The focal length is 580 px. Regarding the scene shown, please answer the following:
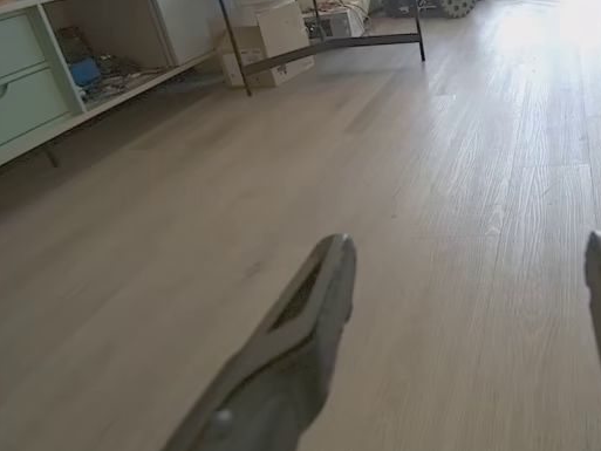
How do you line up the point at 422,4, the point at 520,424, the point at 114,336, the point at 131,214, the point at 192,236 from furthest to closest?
1. the point at 422,4
2. the point at 131,214
3. the point at 192,236
4. the point at 114,336
5. the point at 520,424

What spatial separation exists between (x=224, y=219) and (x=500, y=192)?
2.151ft

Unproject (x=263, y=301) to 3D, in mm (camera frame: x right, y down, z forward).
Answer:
(-60, 135, 1125)

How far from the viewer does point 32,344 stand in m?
1.22

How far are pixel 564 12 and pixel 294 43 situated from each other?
4.499 ft

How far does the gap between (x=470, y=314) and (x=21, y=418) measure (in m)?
0.69

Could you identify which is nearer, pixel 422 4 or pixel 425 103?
pixel 425 103

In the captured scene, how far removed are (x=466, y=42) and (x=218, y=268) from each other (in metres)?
1.80

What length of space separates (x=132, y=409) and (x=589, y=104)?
133.2 centimetres

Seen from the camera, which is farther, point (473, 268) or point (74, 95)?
point (74, 95)

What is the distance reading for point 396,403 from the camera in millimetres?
809

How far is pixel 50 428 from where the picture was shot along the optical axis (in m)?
1.00

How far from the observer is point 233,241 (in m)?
1.37

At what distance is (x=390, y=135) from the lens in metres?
1.72

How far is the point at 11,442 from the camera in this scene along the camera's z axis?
99.8 centimetres

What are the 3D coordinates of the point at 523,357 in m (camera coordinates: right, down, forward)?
(0.307, 0.191, 0.796)

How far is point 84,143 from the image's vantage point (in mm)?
2409

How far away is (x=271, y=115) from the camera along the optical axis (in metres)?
2.19

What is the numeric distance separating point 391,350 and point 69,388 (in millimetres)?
515

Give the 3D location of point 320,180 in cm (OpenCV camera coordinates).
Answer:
(5.1, -11.2, 153.8)

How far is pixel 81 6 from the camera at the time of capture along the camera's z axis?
2408mm

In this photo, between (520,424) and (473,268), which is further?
(473,268)

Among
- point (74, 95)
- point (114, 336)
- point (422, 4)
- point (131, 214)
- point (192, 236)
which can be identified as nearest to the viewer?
point (114, 336)
